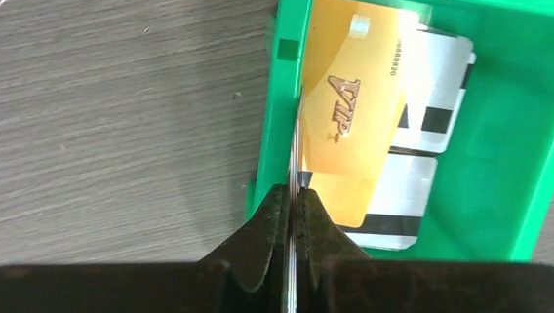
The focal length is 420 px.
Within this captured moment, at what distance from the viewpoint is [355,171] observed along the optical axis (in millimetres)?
217

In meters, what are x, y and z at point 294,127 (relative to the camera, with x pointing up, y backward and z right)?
(0.010, -0.149, 0.006)

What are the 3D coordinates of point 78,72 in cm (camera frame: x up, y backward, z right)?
(4.2, -21.2, -9.8)

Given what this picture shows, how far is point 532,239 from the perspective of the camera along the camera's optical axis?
177 mm

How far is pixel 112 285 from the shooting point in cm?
3.4

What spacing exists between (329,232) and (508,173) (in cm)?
12.3

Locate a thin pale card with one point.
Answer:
(296,152)

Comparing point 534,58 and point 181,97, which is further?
point 181,97

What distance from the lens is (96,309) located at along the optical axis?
0.032m

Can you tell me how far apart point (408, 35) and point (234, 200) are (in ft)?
0.420

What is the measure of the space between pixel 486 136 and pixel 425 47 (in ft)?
0.170

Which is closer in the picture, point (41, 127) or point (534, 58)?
point (534, 58)

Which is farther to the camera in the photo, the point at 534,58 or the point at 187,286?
the point at 534,58

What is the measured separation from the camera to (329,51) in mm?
192

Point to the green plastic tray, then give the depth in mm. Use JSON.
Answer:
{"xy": [518, 103], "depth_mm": 177}

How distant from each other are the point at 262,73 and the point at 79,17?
9.1 centimetres

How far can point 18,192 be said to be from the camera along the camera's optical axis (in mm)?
233

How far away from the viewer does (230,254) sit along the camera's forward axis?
0.087 meters

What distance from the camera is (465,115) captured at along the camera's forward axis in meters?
0.211
